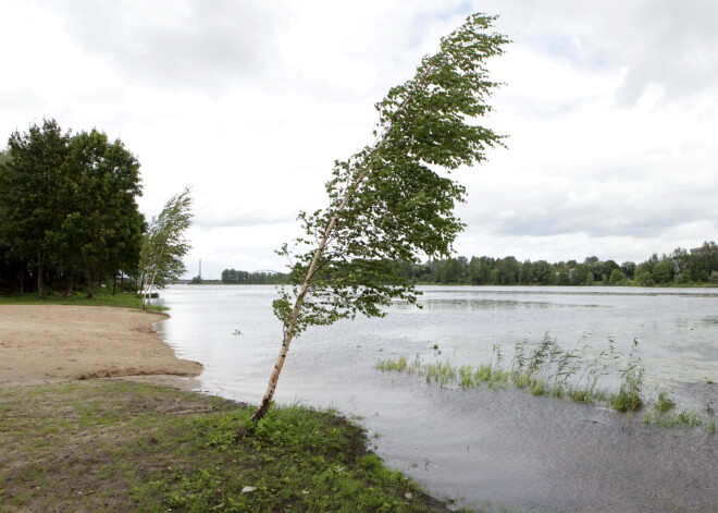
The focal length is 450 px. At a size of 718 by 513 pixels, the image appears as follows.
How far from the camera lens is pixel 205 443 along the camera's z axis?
930 cm

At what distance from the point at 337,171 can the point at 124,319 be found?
117 ft

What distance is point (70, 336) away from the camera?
25.0 metres

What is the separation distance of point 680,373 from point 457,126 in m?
19.6

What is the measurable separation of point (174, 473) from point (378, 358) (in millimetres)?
19096

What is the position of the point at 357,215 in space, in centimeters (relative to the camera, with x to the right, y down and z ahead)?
(-4, -91, 980)

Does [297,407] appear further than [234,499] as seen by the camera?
Yes

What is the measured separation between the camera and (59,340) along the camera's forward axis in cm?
2312

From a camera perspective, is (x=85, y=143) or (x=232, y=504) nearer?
(x=232, y=504)

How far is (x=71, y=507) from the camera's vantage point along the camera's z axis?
6.55 m

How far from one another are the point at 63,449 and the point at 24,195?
5345 cm

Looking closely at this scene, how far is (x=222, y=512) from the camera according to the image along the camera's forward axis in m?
6.81

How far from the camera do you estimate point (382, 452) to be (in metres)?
11.4

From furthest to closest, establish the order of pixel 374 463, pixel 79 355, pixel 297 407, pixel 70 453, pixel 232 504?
pixel 79 355, pixel 297 407, pixel 374 463, pixel 70 453, pixel 232 504

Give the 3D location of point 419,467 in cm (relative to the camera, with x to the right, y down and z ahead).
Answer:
(143, 500, 1060)

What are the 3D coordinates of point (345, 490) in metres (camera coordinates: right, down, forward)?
(-0.24, 4.20, 8.04)

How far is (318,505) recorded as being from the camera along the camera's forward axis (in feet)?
24.3

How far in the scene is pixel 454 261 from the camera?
31.1 feet

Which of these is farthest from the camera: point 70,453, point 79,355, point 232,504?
point 79,355

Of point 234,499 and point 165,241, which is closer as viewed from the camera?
point 234,499

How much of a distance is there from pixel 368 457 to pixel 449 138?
7.33 meters

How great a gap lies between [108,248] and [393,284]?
51598mm

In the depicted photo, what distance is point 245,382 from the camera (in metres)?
19.0
